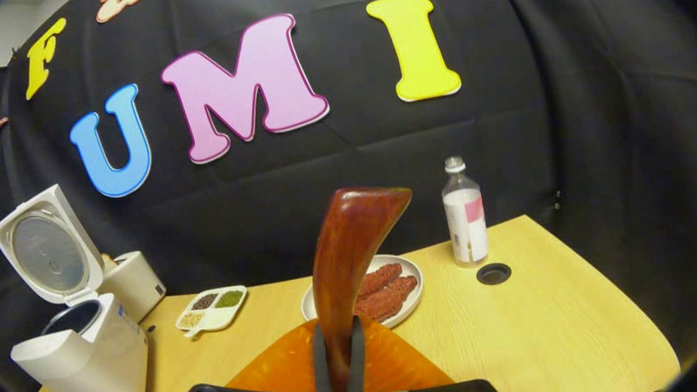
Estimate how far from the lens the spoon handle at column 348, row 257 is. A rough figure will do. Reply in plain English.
It's 103 millimetres away.

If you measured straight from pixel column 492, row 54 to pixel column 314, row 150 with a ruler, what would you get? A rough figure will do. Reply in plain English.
About 526 millimetres apart.

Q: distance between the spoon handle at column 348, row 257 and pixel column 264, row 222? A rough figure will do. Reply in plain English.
Somewhere around 599 millimetres.

